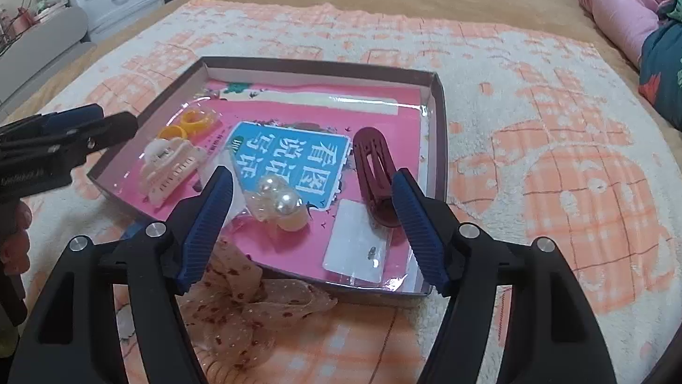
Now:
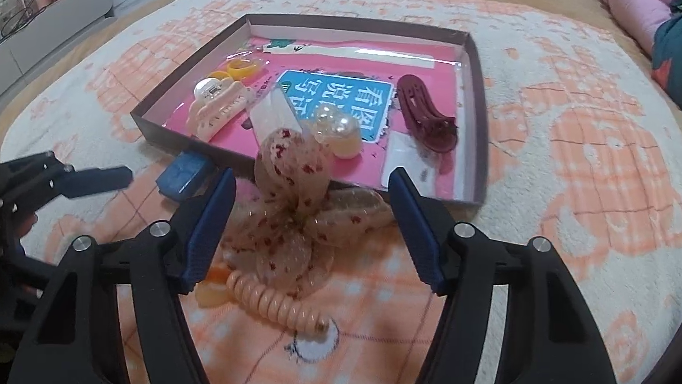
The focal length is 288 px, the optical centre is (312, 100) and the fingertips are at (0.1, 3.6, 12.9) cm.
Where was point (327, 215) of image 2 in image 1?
[261, 306]
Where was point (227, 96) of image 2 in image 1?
[175, 159]
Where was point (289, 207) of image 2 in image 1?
[227, 293]
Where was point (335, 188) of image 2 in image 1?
[271, 277]
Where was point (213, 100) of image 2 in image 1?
[161, 165]
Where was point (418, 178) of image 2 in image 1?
[366, 255]
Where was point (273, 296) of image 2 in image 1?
[220, 367]
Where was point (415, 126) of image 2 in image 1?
[368, 192]
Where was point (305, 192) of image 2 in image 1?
[237, 287]
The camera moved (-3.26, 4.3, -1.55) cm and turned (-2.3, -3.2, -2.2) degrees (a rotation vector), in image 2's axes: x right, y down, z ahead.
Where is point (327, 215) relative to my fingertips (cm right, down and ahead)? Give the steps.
Match in image 1: (261, 306)
Lens distortion: too large to triangulate
Depth: about 14.5 cm
Right of the camera: about 0.8 cm
Down from the camera: about 6.1 cm
Offset = (right, down, depth) - fingertips = (0.8, 6.1, 14.5) - (0.1, 3.6, 12.9) = (0.7, 2.5, 1.6) cm
Between the fingers? no
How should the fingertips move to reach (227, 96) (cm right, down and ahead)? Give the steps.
Match in image 1: (175, 159)
Lens distortion: too large to triangulate
Depth: about 25.5 cm
Right of the camera: about -7.8 cm
Down from the camera: about -0.4 cm
Offset = (right, down, depth) - fingertips = (-7.8, -0.4, 25.5) - (0.1, 3.6, 12.9) = (-7.9, -4.0, 12.6) cm
Between the fingers? no
